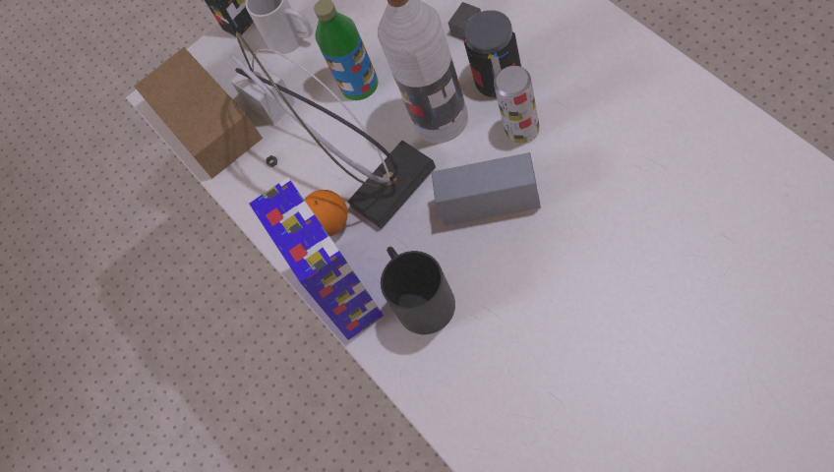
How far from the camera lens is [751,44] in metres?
2.39

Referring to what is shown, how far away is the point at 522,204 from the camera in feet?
4.48

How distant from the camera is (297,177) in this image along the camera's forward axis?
1.49 metres

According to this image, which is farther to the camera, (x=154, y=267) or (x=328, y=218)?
(x=154, y=267)

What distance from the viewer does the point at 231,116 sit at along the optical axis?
1.48m

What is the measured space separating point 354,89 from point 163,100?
0.31 m

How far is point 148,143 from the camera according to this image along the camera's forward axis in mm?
2666

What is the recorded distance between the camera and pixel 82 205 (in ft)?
8.60

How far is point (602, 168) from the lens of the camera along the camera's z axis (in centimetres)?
138.9

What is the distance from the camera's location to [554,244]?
135.3 cm

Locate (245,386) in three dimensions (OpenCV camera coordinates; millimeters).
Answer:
(-415, 365, 2284)

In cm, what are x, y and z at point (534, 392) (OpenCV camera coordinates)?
(15.8, 21.0, 126.7)

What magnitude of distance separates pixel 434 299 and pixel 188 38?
72.01 inches

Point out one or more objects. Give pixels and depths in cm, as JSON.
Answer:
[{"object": "bottle", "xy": [344, 52], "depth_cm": 142.2}, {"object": "can", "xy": [516, 103], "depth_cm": 133.5}]

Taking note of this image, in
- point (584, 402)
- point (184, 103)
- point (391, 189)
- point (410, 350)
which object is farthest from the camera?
point (184, 103)

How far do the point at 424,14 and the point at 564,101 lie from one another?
310mm

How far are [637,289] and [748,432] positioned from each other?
23.5 centimetres

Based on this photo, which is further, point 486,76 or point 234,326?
point 234,326
